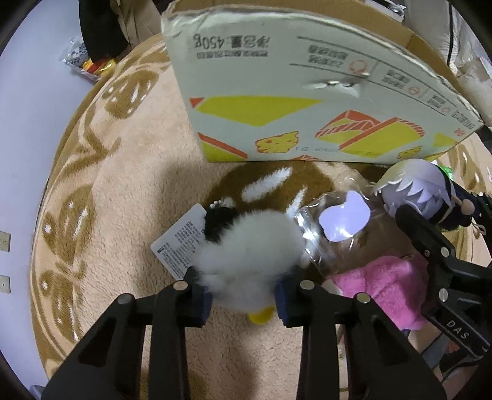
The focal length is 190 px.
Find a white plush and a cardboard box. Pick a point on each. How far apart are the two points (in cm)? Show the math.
White plush: pixel (262, 246), depth ≈ 9.2 cm
Cardboard box: pixel (282, 82), depth ≈ 6.7 cm
Difference across the image ≈ 7.3 cm
Depth difference = 9.2 − 6.7 = 2.5 cm
Total distance = √(difference across the image² + depth difference²) = √(7.3² + 2.5²) = 7.7 cm
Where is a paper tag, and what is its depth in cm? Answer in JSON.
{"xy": [175, 249], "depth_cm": 12.8}
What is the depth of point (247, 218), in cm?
10.1
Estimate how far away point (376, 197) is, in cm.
14.3
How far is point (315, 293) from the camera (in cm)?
7.2
